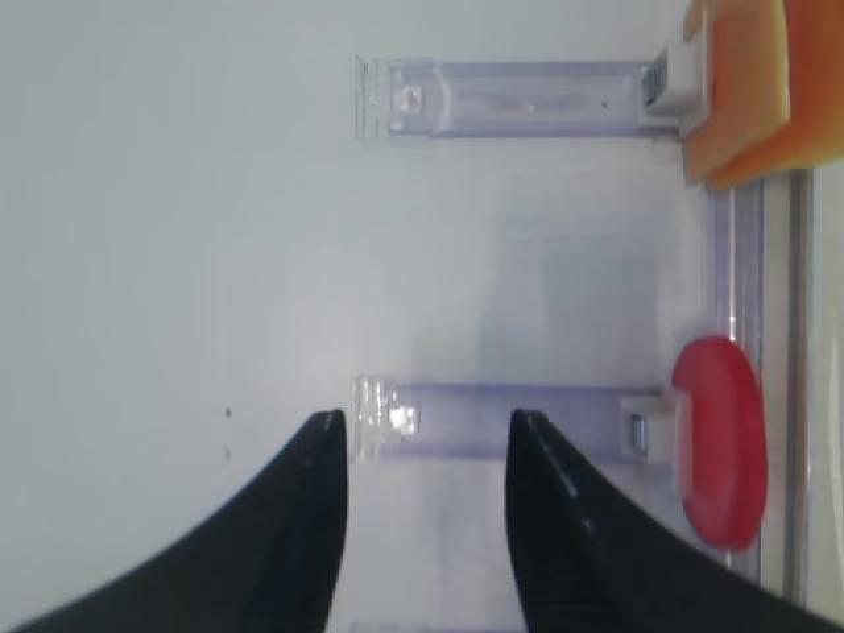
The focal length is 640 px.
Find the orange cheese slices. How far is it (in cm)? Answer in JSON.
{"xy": [745, 86], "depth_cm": 23.8}
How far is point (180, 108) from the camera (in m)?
0.325
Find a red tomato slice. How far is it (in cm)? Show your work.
Pixel: (719, 442)
Opposite edges: (714, 336), (728, 547)
Apparent size = sqrt((728 - 714)^2 + (547 - 336)^2) = 211 px
True size ≈ 7.9 cm
Distance = focal length * true size / apparent size = 640 * 7.9 / 211 = 24.0 cm
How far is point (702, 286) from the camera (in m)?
0.307
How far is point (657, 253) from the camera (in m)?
0.308
